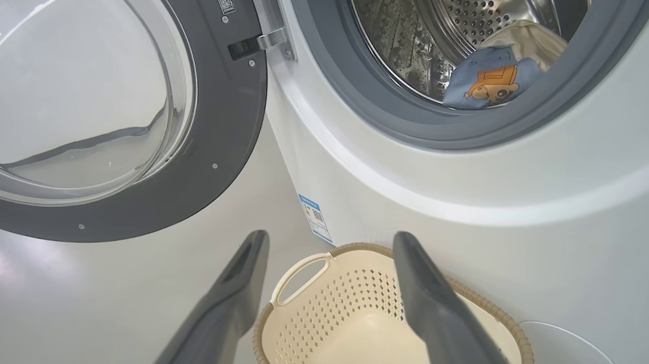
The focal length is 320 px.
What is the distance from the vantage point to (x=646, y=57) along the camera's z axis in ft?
0.614

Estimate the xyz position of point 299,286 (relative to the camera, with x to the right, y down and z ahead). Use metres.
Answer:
(-0.039, 0.154, 0.450)

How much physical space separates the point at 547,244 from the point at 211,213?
33.20 inches

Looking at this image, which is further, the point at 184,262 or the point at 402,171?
the point at 184,262

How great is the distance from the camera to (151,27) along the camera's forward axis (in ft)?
1.128

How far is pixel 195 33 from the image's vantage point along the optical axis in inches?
15.26

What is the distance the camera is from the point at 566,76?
22.2 centimetres

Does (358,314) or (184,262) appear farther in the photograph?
(184,262)

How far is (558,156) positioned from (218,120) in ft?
1.261

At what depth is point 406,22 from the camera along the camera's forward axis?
2.001 ft

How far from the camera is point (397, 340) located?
480 mm

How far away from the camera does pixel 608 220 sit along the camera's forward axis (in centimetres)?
22.7

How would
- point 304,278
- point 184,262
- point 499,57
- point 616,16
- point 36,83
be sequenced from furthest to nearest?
1. point 184,262
2. point 304,278
3. point 499,57
4. point 36,83
5. point 616,16

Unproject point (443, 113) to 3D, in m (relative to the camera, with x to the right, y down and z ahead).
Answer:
(0.133, -0.076, 0.363)

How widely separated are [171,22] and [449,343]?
428 millimetres

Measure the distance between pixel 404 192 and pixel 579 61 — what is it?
0.226 m

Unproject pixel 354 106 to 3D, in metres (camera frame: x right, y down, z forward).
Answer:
(0.036, -0.094, 0.406)

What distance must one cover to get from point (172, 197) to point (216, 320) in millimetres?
436

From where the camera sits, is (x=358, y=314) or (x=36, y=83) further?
(x=358, y=314)

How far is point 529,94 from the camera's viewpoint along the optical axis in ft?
0.806

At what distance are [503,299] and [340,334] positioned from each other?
0.268 meters

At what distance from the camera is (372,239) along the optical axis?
0.506 meters

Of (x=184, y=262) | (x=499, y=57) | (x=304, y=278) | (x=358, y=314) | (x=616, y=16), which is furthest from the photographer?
(x=184, y=262)
